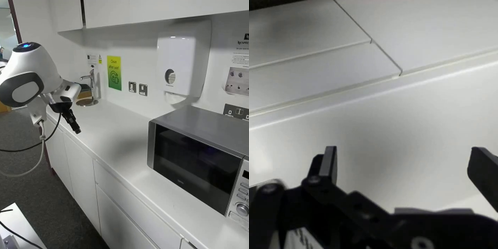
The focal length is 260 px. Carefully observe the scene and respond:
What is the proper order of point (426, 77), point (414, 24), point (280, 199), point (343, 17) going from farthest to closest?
point (343, 17) → point (414, 24) → point (426, 77) → point (280, 199)

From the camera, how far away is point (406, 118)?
568mm

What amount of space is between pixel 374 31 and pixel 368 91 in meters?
0.30

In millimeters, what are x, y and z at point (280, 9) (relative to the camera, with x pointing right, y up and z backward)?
(-378, 470, -1044)

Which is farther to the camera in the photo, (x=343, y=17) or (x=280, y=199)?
(x=343, y=17)

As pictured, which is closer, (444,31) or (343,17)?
(444,31)

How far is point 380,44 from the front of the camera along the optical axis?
671mm

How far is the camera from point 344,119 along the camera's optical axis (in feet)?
1.67

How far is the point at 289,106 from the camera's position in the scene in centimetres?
49.1

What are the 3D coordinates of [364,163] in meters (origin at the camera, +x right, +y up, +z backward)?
(-0.023, -0.093, -0.610)

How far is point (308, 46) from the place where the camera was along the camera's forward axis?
71.3cm

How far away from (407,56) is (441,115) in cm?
15.7

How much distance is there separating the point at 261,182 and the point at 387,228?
512mm

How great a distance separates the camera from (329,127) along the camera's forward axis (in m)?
0.51

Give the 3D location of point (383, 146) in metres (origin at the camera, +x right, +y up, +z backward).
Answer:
(0.023, -0.050, -0.597)

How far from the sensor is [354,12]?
90.3 cm

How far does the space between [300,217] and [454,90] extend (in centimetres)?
51.5

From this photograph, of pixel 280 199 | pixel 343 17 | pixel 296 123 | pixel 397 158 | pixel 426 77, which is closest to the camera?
pixel 280 199

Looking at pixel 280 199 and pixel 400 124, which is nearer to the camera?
pixel 280 199

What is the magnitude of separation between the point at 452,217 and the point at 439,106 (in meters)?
0.50

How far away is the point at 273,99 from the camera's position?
0.52 m

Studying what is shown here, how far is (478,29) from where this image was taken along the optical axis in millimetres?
686

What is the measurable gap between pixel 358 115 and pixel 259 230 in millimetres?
437
